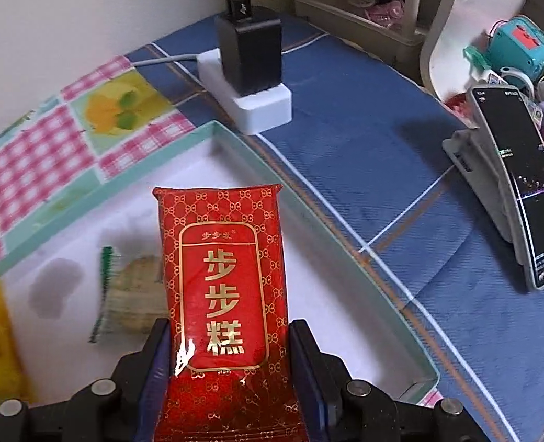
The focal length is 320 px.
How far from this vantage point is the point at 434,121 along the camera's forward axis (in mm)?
280

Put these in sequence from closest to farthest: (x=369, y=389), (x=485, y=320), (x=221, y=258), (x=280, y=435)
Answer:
1. (x=369, y=389)
2. (x=280, y=435)
3. (x=221, y=258)
4. (x=485, y=320)

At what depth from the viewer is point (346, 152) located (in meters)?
0.258

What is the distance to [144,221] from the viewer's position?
0.747 feet

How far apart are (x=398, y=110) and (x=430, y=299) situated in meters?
0.185

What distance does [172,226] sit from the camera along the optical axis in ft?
0.421

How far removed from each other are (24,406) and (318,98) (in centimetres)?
31.2

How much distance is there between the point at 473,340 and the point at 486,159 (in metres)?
0.153

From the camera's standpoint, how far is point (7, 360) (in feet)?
0.484

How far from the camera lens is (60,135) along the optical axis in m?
0.289

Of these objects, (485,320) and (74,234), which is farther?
(74,234)

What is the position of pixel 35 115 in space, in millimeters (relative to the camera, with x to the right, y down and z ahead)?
(-283, -137, 301)

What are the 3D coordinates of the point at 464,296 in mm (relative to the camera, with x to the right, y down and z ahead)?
(137, 49, 192)

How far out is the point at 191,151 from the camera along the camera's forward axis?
243 millimetres

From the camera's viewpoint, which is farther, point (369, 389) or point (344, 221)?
point (344, 221)

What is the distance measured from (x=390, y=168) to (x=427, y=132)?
2.73 inches

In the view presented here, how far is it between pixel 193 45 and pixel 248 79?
0.191 m

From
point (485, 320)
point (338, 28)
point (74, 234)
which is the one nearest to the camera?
point (485, 320)

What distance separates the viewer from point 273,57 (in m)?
0.232

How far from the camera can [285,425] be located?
100 mm

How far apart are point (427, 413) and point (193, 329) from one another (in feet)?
0.276

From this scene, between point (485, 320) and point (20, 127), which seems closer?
point (485, 320)

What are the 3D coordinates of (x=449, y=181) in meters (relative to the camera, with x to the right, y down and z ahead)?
(0.152, -0.035, 0.243)
